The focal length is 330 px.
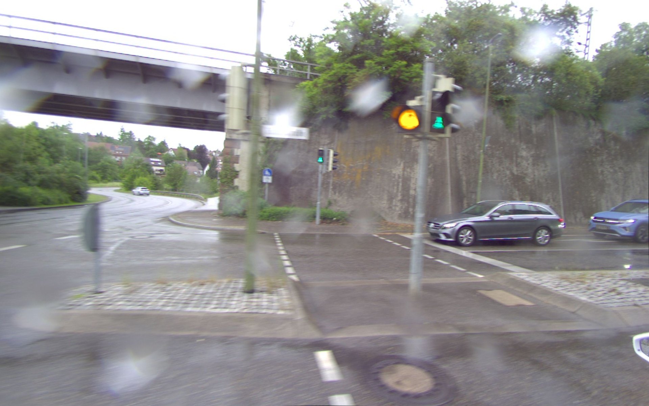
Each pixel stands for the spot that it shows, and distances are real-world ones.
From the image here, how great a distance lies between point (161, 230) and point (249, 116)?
10267 mm

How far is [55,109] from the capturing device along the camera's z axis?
72.7ft

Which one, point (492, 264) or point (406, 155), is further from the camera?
point (406, 155)

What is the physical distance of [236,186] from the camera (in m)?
19.9

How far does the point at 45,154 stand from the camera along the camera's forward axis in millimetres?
33952

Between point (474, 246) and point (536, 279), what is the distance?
4.85 m

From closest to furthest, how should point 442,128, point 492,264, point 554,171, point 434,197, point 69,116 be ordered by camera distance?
point 442,128
point 492,264
point 434,197
point 554,171
point 69,116

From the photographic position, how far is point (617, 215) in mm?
12753

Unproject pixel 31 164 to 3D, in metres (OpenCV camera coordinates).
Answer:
(-31.36, -4.21, 35.27)

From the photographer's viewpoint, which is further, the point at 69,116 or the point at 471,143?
the point at 69,116

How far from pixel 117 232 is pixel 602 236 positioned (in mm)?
18356

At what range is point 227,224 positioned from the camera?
1432 cm

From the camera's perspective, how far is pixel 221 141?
19.7 meters

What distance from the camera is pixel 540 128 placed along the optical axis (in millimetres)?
16529

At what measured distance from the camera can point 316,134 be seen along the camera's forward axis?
1782cm

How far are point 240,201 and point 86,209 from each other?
13.2 metres

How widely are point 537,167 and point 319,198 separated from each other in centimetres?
1075

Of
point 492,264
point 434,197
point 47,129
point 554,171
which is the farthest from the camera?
point 47,129

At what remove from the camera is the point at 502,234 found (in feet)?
36.2

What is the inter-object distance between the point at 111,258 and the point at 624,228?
55.4ft

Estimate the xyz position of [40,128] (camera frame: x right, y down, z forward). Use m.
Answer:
(-31.77, -8.18, 36.86)

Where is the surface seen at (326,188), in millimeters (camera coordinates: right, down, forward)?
(-34, -820, 16939)

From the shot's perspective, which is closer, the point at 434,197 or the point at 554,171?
the point at 434,197
